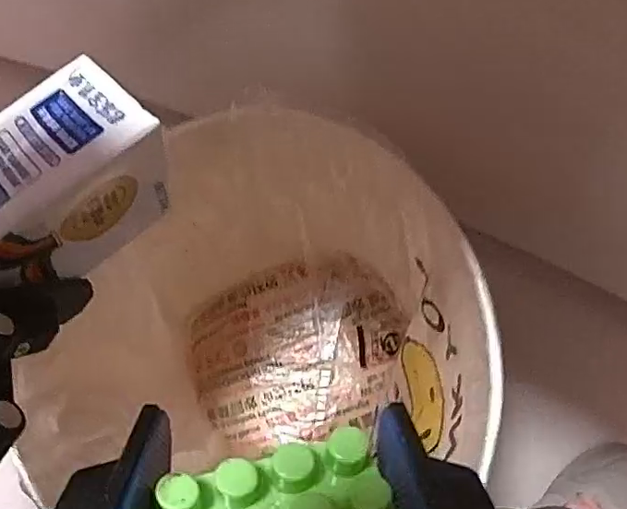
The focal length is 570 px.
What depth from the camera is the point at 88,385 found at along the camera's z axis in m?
0.333

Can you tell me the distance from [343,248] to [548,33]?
242 millimetres

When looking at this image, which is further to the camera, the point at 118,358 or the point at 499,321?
the point at 499,321

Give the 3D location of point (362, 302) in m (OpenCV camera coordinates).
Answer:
(0.045, 0.044, 0.515)

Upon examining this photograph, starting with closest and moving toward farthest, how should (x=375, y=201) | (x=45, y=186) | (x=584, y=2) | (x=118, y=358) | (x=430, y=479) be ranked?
(x=430, y=479) → (x=45, y=186) → (x=584, y=2) → (x=375, y=201) → (x=118, y=358)

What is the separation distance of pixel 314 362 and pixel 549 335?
223 mm

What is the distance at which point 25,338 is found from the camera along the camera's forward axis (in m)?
0.131

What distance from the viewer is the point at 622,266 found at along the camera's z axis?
1.407ft

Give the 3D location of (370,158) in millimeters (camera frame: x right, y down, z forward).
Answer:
(27, -46, 265)

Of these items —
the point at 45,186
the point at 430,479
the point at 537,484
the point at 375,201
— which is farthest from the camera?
the point at 537,484

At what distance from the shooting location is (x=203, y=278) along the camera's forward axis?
45.6cm

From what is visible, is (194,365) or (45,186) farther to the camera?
(194,365)

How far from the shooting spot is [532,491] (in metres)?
0.471

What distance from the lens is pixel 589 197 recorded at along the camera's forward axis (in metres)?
0.373

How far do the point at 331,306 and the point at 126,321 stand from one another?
0.693ft

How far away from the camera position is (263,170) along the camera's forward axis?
0.320m

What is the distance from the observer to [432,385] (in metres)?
0.353

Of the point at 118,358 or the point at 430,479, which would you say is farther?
the point at 118,358

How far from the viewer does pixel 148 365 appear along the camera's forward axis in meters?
0.415

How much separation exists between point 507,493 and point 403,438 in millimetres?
448

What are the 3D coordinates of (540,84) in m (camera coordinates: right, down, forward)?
(0.131, -0.098, 0.296)

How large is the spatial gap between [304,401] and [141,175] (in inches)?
15.42

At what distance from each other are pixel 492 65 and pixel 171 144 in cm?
18.5
